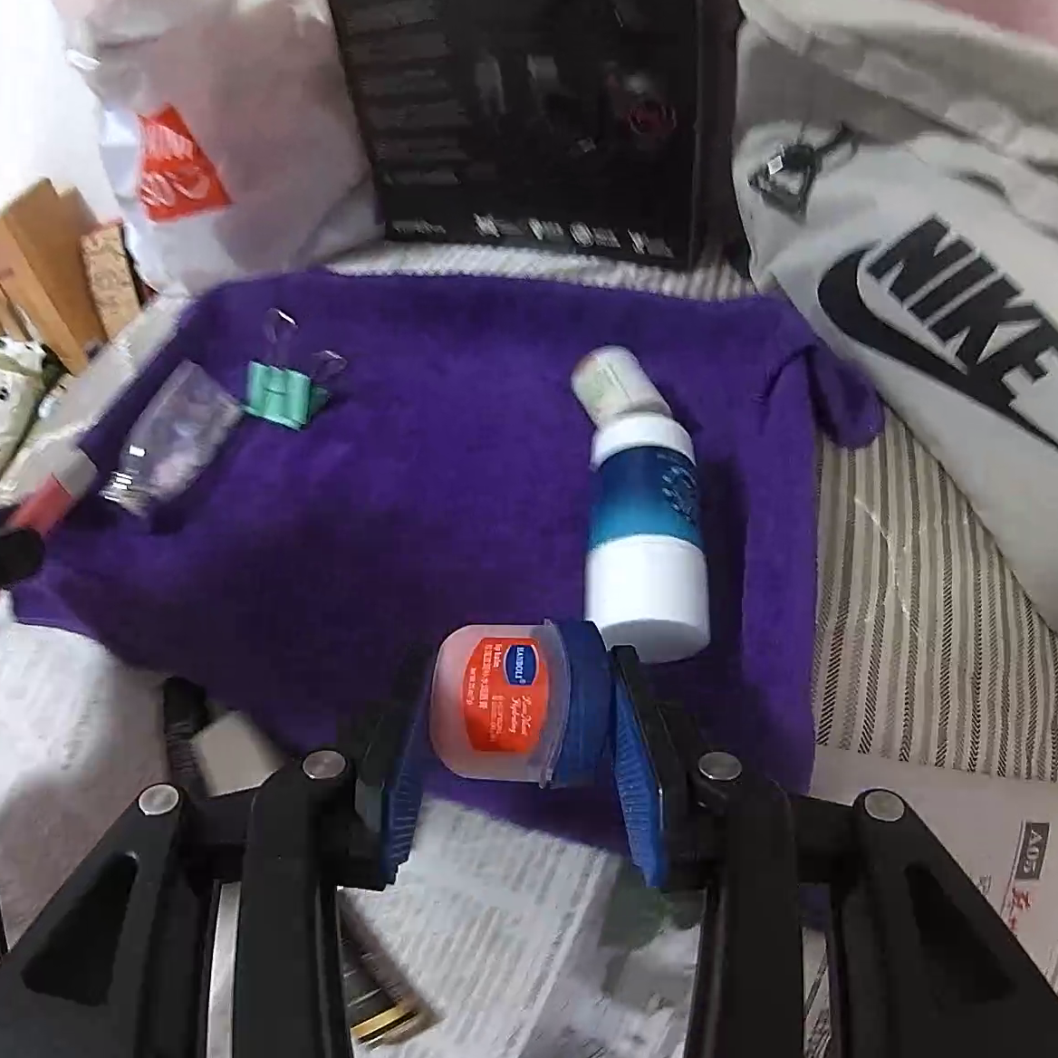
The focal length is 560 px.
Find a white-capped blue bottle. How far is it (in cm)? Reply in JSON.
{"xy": [648, 558], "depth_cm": 15.1}
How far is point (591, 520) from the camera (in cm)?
17.8
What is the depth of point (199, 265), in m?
0.329
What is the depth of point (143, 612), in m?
0.195
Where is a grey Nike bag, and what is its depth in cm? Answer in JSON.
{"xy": [919, 182], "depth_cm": 15.5}
